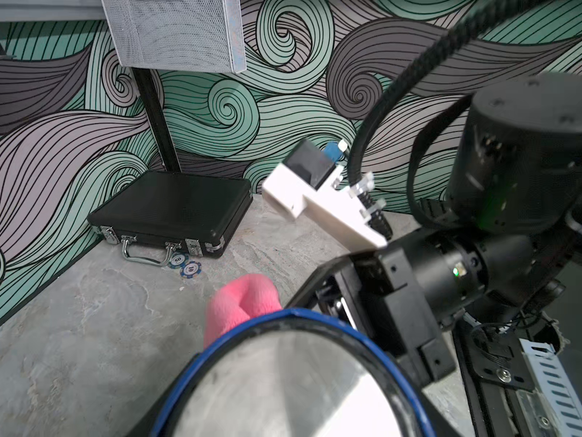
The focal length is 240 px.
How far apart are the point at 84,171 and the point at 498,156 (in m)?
0.713

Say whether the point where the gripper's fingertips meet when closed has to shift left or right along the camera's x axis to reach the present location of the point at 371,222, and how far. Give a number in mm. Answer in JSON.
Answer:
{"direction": "right", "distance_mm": 59}

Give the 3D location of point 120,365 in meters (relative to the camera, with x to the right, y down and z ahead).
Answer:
(-0.246, 0.200, 0.351)

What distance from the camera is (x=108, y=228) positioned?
20.00 inches

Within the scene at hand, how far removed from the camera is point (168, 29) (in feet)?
1.588

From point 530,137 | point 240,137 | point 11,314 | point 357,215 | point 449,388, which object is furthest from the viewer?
point 240,137

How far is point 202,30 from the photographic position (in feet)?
1.528

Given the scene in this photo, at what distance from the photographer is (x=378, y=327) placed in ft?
0.448

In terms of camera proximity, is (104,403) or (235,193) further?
(235,193)

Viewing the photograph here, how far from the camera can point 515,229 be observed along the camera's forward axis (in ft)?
0.449

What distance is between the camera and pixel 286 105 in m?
0.600

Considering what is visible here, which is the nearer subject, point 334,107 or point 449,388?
point 449,388

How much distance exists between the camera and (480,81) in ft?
1.545

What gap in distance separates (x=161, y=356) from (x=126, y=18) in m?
0.590

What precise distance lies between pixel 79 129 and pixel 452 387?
31.52 inches

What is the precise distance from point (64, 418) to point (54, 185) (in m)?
0.405

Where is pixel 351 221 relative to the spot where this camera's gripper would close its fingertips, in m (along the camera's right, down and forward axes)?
(0.037, -0.050, 0.059)

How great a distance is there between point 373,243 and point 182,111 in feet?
2.286

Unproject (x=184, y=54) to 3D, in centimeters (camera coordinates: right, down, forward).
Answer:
(-21.6, -31.0, 50.1)

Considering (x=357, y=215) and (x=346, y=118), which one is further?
(x=346, y=118)

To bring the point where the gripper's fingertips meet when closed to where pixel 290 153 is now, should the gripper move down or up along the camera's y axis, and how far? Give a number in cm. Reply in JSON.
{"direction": "up", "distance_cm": 9.3}

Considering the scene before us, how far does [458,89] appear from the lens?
487 mm

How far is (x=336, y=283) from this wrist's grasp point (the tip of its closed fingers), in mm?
61

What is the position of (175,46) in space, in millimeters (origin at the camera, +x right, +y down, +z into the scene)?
(-233, -324, 498)

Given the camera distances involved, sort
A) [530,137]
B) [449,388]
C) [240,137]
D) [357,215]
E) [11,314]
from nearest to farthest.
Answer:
[530,137] < [357,215] < [449,388] < [11,314] < [240,137]

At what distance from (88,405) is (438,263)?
440 millimetres

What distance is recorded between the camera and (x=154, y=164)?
2.401 feet
